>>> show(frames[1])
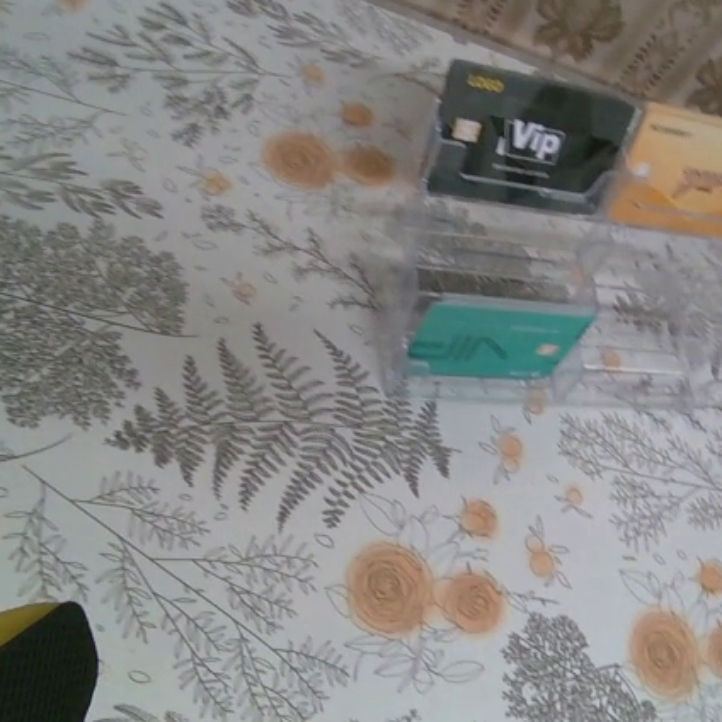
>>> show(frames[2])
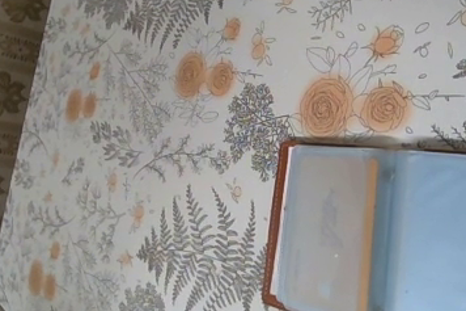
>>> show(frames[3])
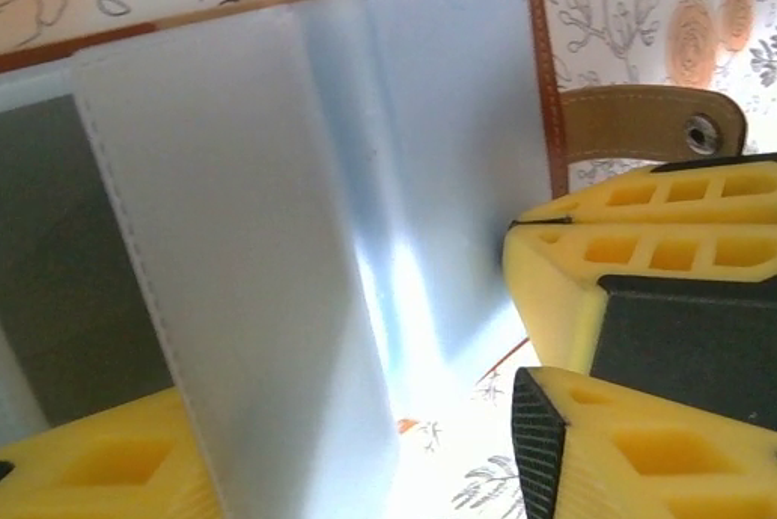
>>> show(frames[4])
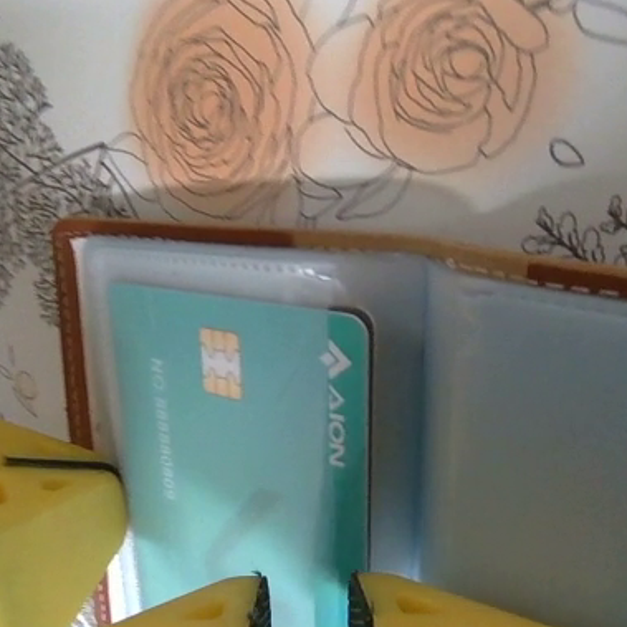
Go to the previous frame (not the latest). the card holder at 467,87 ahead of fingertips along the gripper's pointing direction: 60 mm.
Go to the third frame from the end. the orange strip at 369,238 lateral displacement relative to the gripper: 80 mm right.
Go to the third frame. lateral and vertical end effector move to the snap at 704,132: 75 mm right and 21 mm up.
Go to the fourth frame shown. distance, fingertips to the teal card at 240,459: 25 mm.
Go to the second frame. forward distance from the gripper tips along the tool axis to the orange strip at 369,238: 144 mm.
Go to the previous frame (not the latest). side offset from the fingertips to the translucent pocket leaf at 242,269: 19 mm left.
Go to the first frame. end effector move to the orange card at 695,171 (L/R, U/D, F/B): 147 mm right, 25 mm up and 280 mm forward.
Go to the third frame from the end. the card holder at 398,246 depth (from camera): 257 mm.
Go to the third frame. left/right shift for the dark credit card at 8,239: 54 mm left.
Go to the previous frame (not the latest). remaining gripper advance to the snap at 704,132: 61 mm.
